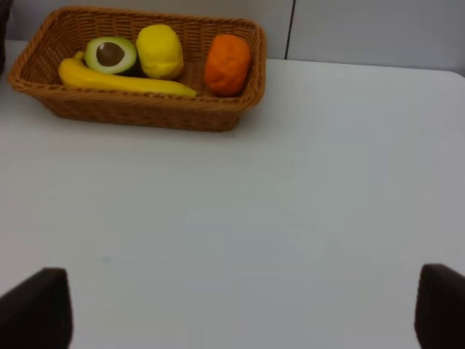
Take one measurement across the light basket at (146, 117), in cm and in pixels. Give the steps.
Physical size ≈ 29.4 cm
Opposite edges: (17, 58), (265, 78)
Size in pixels = √((265 - 17)² + (78 - 58)²) = 249 px
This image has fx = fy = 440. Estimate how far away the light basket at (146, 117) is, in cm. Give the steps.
Depth = focal length × physical size / size in pixels = 440 × 29.4 / 249 = 52.0 cm
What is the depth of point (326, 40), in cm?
65.3
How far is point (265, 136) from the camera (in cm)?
56.0
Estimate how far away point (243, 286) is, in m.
0.413
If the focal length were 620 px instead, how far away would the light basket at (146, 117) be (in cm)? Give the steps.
Depth = focal length × physical size / size in pixels = 620 × 29.4 / 249 = 73.2 cm
